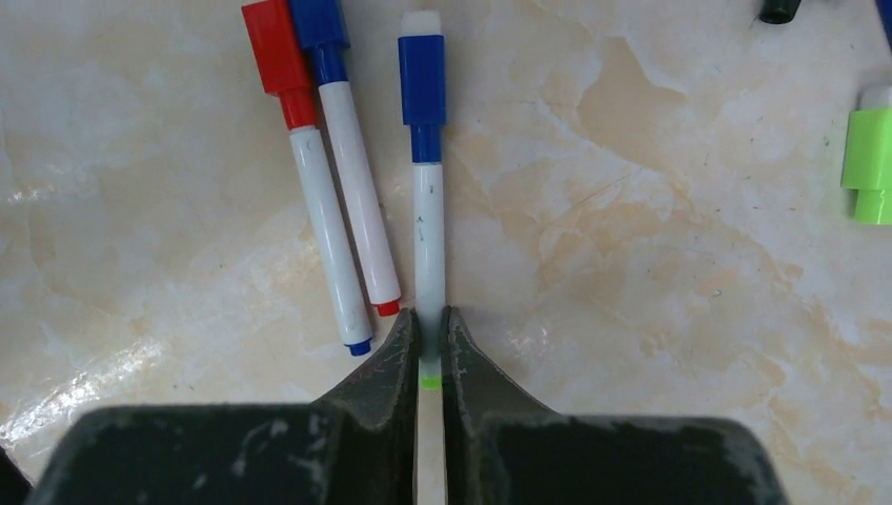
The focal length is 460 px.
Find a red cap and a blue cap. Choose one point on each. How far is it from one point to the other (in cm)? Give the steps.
Red cap: at (286, 81), depth ≈ 12.6 cm
Blue cap: at (422, 47), depth ≈ 12.5 cm
Difference across the image ≈ 3.9 cm
Depth difference = 12.6 - 12.5 = 0.1 cm
Total distance = √(difference across the image² + depth difference²) = √(3.9² + 0.1²) = 3.9 cm
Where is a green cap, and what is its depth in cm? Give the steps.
Location: (868, 142)
Edges: (867, 110), (867, 223)
Apparent size = 223 - 110 = 113 px
Actual size ≈ 3.4 cm
Distance from the camera = focal length · actual size / apparent size = 460 · 3.4 / 113 = 13.8 cm
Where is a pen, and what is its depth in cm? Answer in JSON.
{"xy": [277, 28], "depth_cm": 12.3}
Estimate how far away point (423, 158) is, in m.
0.14
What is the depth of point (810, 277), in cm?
15.1
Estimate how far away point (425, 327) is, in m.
0.14
